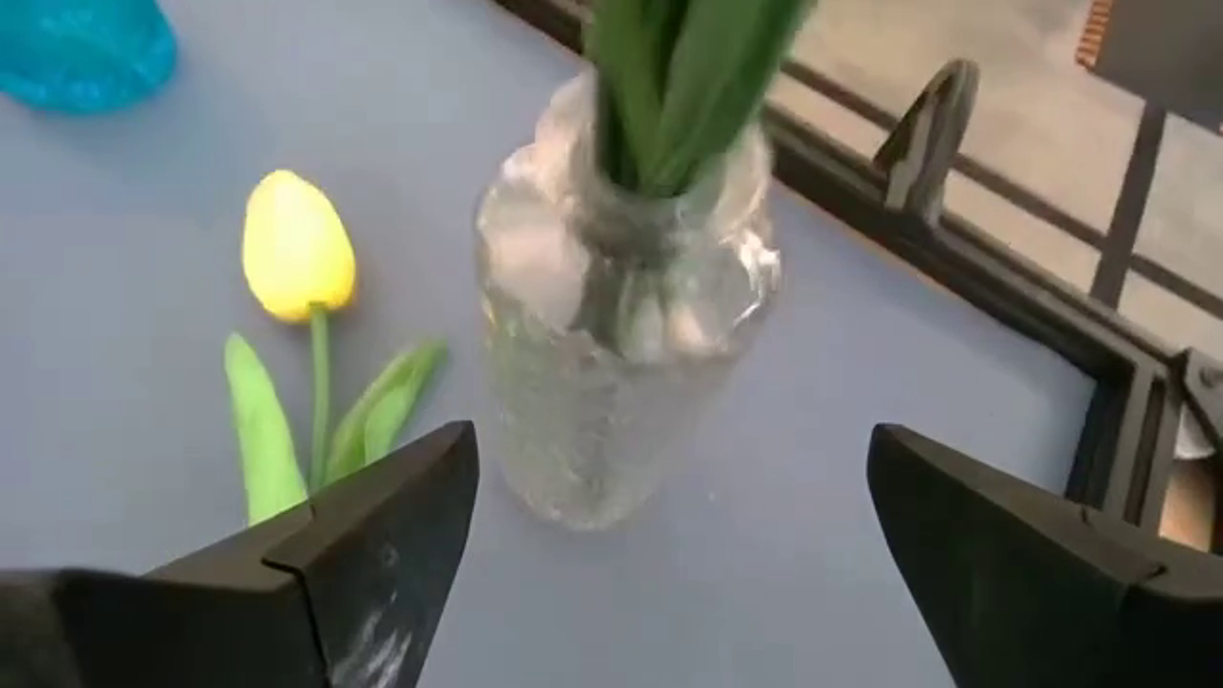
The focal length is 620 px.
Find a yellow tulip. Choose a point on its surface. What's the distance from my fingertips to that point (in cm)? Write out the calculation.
Where the fingertips would meet: at (683, 452), depth ≈ 10.9 cm
Yellow tulip: at (299, 260), depth ≈ 20.5 cm
Forward = object depth - fingertip depth = 20.5 - 10.9 = 9.6 cm
Right of the fingertips ≈ -11.8 cm
Down from the fingertips ≈ -4.7 cm
Straight-line distance = √(forward² + right² + down²) = √(9.6² + (-11.8)² + (-4.7)²) = 15.9 cm
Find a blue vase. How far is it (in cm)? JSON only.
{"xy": [86, 48], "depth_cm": 22.4}
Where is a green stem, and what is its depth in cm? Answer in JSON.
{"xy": [320, 354], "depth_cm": 20.1}
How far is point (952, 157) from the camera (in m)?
0.267
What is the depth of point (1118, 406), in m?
0.247
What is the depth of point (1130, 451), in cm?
23.3
